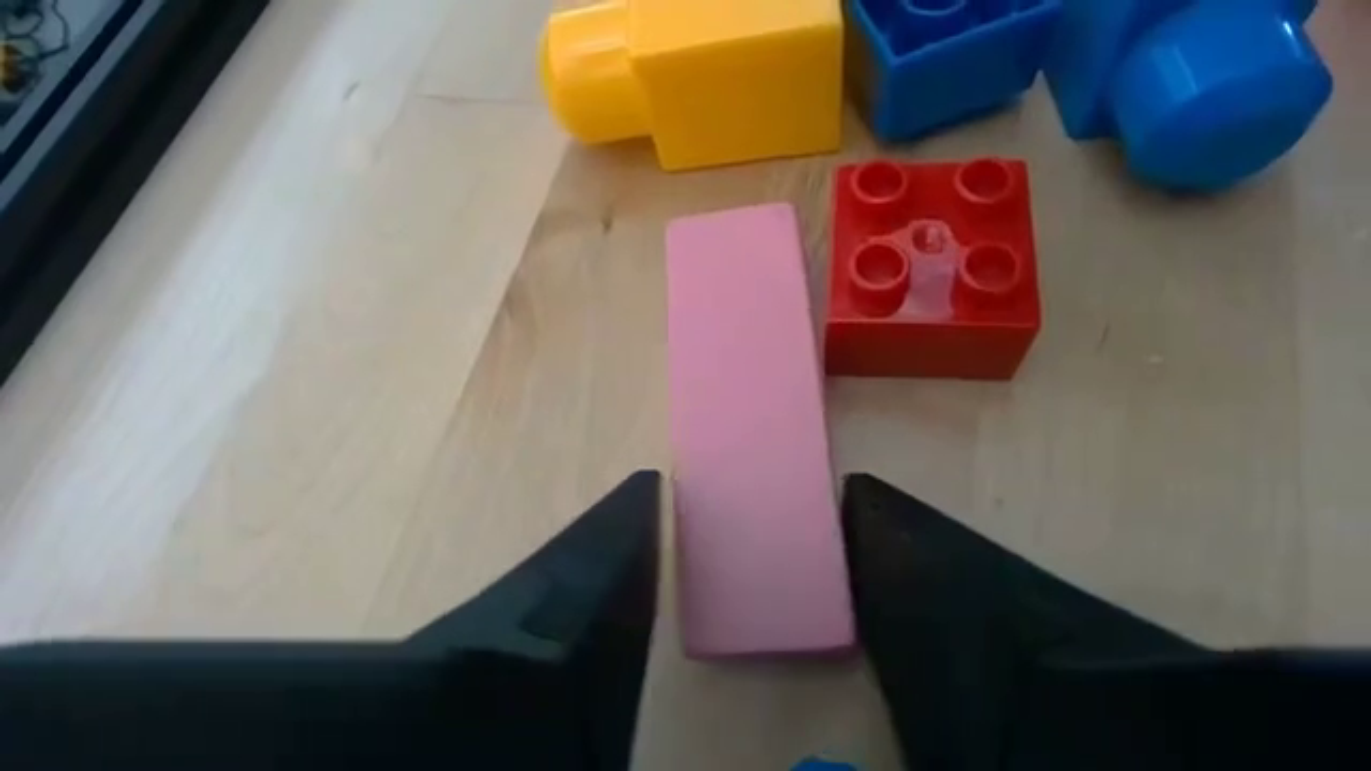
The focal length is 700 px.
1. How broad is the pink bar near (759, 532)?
23 mm
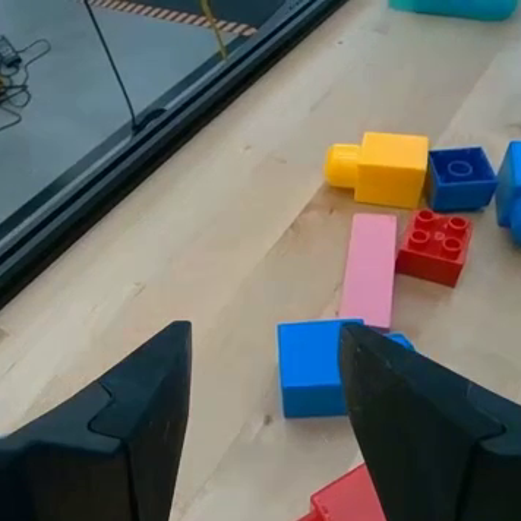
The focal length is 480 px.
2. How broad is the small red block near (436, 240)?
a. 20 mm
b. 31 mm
b
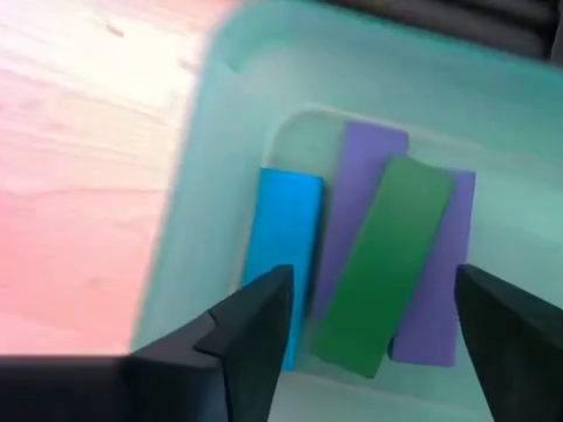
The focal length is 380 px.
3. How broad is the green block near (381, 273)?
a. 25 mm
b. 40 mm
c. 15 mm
a
